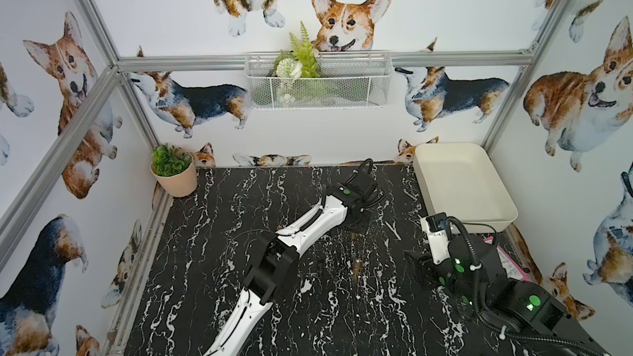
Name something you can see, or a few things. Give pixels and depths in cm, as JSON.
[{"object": "small potted green plant", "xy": [174, 168], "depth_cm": 105.2}, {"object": "artificial fern with white flower", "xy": [300, 61], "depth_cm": 83.4}]
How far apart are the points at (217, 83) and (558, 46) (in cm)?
96.4
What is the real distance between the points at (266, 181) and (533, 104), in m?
0.884
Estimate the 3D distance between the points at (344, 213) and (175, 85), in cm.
67.7
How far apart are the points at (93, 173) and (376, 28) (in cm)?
83.8
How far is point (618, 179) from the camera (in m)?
0.731
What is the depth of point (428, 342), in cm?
84.2
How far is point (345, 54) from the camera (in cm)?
95.1
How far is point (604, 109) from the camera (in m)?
0.760
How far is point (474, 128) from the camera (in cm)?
115.9
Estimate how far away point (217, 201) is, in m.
1.136
